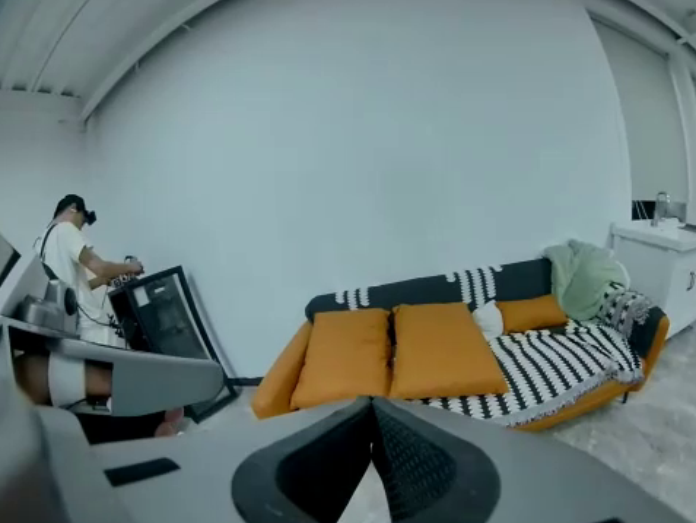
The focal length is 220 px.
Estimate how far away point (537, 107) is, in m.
0.829
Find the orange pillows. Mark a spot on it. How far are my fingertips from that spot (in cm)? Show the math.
Where the fingertips would meet: pixel (357, 390), depth ≈ 10.7 cm
Orange pillows: pixel (441, 348), depth ≈ 80.0 cm
Forward = object depth − fingertip depth = 80.0 − 10.7 = 69.3 cm
Right of the fingertips ≈ 27.3 cm
Down from the fingertips ≈ 18.0 cm
Total distance = √(forward² + right² + down²) = √(69.3² + 27.3² + 18.0²) = 76.6 cm
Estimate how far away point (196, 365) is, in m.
0.123
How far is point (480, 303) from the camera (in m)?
1.070
